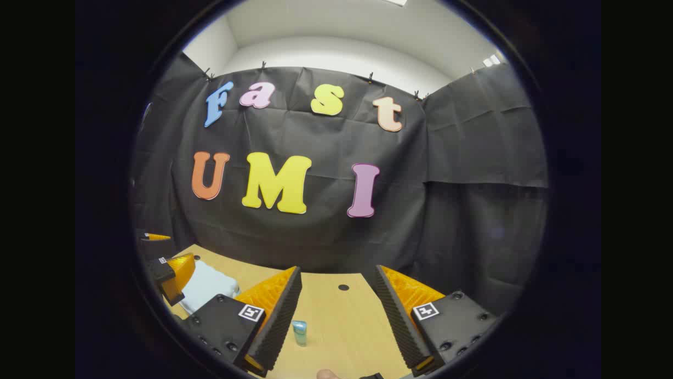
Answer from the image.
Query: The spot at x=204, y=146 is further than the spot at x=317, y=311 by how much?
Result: roughly 20.5 cm
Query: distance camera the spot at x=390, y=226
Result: roughly 100.7 cm
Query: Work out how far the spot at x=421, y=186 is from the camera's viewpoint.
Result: roughly 108.4 cm
